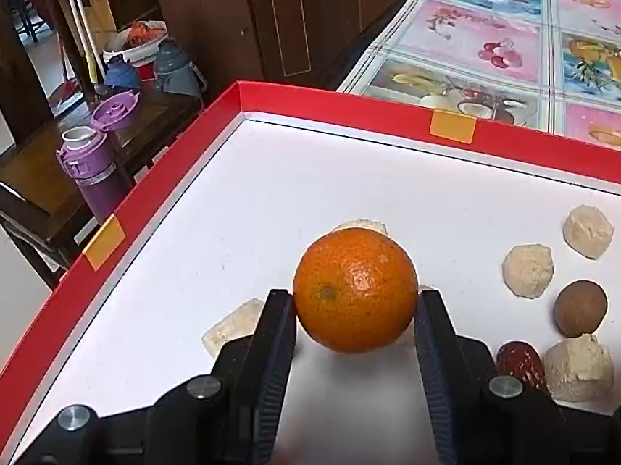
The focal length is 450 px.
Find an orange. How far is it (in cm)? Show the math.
Position in the image: (356, 290)
Edges: (340, 228), (371, 351)
Apparent size = √((371 - 340)² + (351 - 228)²) = 127 px
Actual size ≈ 3.2 cm
Distance from the camera = focal length × actual size / apparent size = 450 × 3.2 / 127 = 11.3 cm
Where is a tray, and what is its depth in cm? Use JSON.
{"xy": [17, 371], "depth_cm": 12.6}
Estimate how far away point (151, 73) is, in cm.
148.6
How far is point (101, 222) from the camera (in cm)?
47.4
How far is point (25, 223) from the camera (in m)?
0.601
